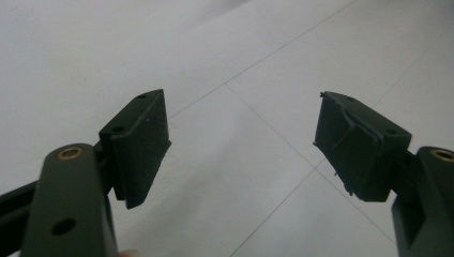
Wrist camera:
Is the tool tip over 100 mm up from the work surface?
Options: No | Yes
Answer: No
